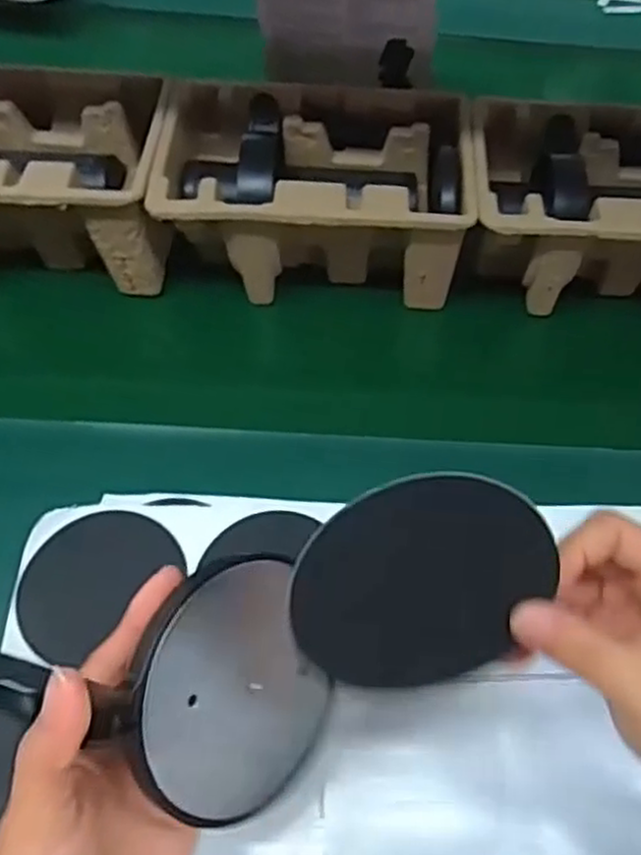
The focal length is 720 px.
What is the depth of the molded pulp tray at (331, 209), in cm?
56.5
